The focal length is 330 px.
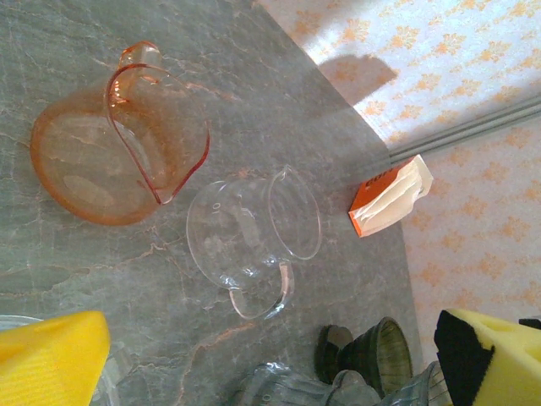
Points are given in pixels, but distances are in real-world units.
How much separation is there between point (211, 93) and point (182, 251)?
0.197 m

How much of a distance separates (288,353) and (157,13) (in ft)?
1.313

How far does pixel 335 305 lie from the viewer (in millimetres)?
476

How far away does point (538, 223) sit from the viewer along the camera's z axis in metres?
0.690

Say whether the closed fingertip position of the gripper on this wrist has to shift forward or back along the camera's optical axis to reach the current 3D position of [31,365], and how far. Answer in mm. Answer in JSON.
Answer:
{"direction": "back", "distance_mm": 27}

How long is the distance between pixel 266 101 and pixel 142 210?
290 mm

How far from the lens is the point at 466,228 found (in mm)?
780

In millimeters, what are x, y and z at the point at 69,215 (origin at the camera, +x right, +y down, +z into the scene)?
(-139, 8, 234)

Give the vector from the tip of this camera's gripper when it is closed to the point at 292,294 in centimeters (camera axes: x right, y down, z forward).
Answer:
(3.0, 7.6, 31.3)

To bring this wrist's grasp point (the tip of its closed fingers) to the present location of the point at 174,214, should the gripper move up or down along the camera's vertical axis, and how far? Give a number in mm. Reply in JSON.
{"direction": "up", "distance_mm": 25}

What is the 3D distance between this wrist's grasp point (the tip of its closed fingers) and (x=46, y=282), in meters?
0.185

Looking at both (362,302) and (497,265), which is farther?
(497,265)

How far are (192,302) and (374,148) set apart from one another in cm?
67.1

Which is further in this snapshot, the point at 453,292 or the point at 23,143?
the point at 453,292

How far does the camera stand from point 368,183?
0.660 meters

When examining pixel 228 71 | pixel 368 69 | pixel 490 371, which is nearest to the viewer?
pixel 490 371

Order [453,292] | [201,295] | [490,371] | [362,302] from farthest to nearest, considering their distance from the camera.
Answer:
[453,292] > [362,302] > [201,295] > [490,371]

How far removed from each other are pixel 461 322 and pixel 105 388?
8.98 inches

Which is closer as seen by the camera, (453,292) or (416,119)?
(453,292)

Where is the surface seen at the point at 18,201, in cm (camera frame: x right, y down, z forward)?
(-15.9, -0.1, 21.1)

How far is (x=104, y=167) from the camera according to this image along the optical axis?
0.262m

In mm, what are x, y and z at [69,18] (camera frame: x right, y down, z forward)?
(-164, -155, 275)

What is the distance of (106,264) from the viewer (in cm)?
24.4

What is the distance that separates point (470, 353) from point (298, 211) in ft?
0.737

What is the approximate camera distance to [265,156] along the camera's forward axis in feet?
1.456

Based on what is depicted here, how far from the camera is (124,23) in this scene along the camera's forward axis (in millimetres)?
319

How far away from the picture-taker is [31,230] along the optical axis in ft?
0.698
